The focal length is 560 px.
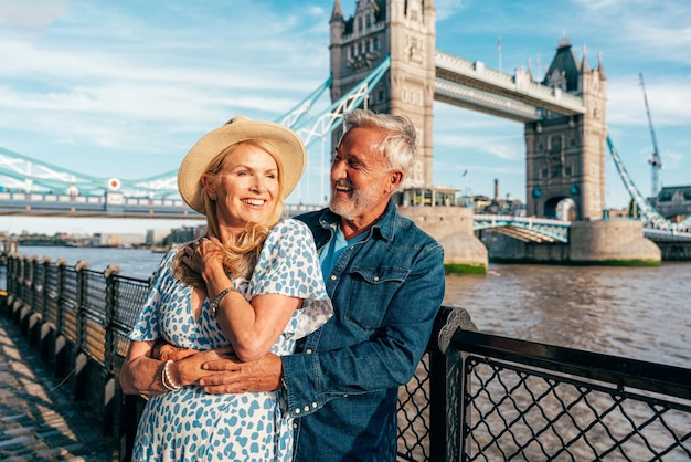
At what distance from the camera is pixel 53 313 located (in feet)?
20.5

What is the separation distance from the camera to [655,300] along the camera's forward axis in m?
17.6

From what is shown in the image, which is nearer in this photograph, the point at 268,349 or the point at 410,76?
the point at 268,349

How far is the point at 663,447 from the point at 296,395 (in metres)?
5.90

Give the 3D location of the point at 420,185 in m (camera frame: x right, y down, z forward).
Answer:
(4.68, -2.88, 35.22)

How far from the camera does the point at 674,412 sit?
664 cm

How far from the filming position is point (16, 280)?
9.02m

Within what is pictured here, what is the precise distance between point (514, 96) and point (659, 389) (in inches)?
1912

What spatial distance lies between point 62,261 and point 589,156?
5029 centimetres

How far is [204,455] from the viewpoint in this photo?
4.52 feet

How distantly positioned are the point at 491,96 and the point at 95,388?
44.4 meters

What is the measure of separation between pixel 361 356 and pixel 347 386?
0.28 feet

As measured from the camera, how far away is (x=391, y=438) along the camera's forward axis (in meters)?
1.64

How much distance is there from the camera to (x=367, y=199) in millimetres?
1738

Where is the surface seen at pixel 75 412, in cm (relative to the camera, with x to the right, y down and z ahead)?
(-208, 140, 431)

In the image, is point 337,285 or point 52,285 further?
point 52,285

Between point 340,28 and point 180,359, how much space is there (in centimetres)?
4133

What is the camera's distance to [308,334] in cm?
155

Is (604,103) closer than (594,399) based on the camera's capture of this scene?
No

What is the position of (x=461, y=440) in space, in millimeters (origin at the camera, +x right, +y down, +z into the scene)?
(361, 649, 1738)

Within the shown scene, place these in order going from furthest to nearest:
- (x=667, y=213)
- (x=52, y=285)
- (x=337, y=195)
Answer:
(x=667, y=213), (x=52, y=285), (x=337, y=195)

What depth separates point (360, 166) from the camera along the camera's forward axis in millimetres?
1740

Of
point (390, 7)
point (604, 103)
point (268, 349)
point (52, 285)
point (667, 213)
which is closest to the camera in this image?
point (268, 349)
